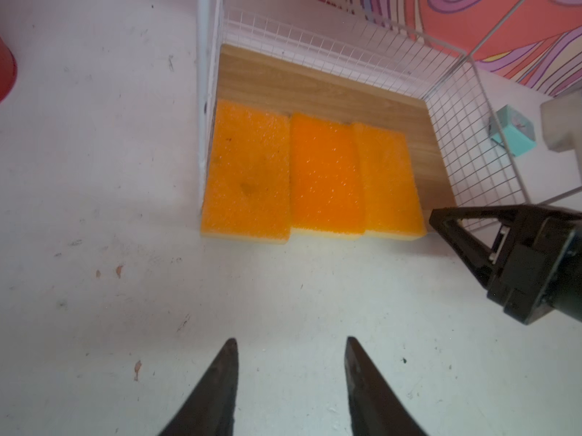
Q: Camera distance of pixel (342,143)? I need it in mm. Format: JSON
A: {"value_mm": 253}
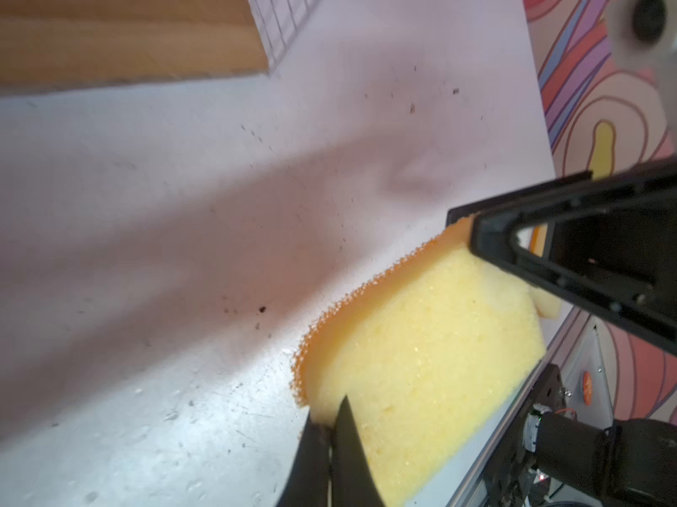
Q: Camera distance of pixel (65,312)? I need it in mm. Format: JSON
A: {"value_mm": 114}
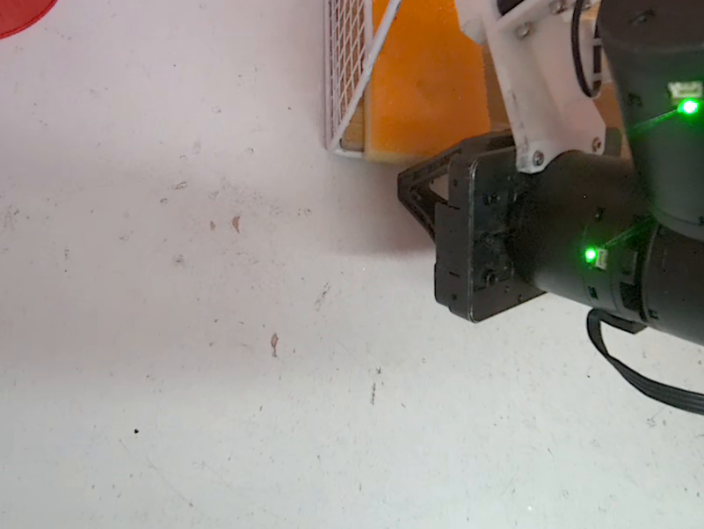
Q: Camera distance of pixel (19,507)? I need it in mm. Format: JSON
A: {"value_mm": 257}
